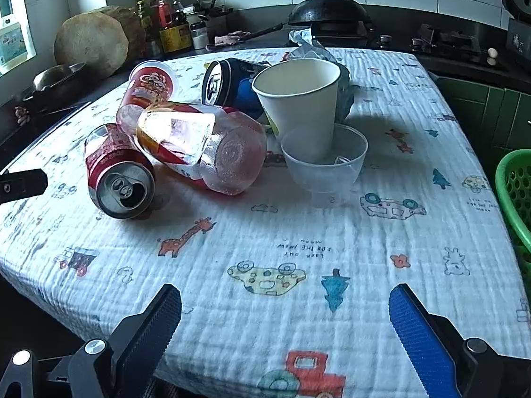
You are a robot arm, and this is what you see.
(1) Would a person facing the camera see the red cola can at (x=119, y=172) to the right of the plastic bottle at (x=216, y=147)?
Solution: yes
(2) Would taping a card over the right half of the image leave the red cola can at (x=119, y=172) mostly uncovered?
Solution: yes
